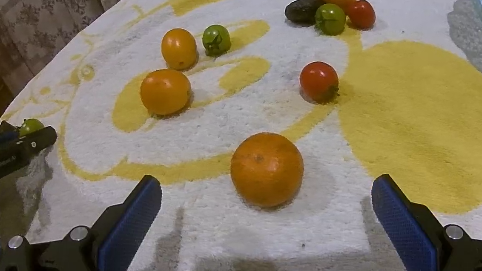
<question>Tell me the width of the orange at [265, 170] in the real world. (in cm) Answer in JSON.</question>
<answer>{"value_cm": 3.6}</answer>
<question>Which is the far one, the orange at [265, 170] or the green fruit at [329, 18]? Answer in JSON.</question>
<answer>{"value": "green fruit"}</answer>
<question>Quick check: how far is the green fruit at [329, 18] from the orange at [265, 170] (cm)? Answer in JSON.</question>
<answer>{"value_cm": 16.1}</answer>
